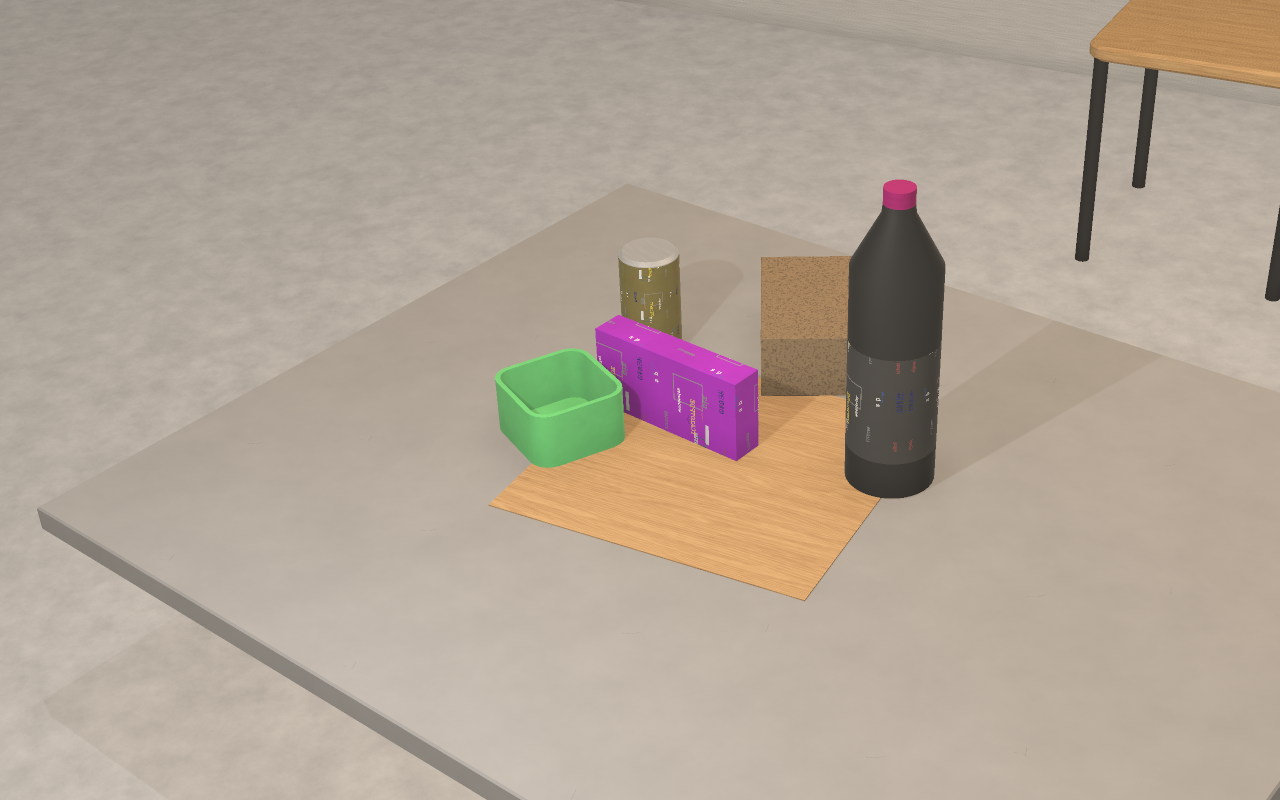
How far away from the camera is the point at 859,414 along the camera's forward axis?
1692 mm

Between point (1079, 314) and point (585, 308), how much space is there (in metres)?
1.643

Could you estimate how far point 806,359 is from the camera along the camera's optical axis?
186.4cm

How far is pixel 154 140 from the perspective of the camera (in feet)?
14.274

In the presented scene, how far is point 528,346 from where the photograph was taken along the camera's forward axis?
2.005m

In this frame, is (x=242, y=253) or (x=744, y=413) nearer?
(x=744, y=413)

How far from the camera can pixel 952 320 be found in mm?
2013

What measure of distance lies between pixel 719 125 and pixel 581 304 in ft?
7.478

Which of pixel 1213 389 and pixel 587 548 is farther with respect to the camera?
pixel 1213 389

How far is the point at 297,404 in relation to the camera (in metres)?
1.921

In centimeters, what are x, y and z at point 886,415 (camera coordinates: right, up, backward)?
(23.2, -1.5, -167.5)

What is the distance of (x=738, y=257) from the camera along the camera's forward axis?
2165 millimetres

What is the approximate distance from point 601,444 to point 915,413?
12.96 inches

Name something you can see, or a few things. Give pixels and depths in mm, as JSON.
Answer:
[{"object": "can", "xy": [651, 284], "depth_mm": 1909}, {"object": "box", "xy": [804, 325], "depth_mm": 1873}]

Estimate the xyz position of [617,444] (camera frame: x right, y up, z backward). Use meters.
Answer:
(-0.023, -0.046, -1.823)

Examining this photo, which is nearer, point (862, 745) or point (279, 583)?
point (862, 745)

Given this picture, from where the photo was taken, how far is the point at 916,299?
1.610 m

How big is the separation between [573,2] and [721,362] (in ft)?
11.374
